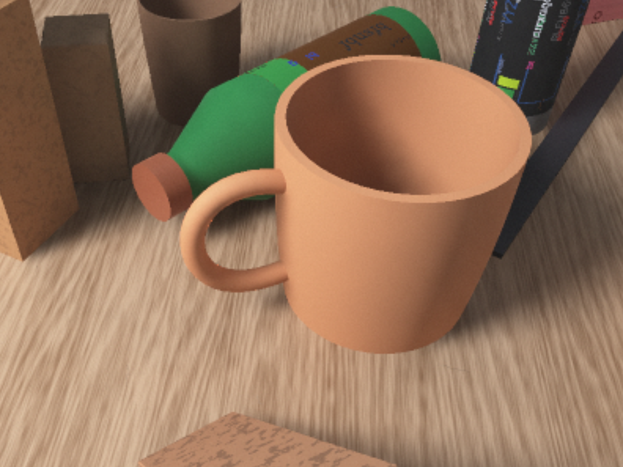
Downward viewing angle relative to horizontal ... 43 degrees
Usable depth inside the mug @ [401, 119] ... 8.9 cm
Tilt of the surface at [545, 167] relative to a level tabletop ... 0 degrees
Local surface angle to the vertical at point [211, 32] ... 2 degrees
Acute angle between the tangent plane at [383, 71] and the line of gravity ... 0 degrees
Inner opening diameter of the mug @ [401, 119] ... 9.0 cm
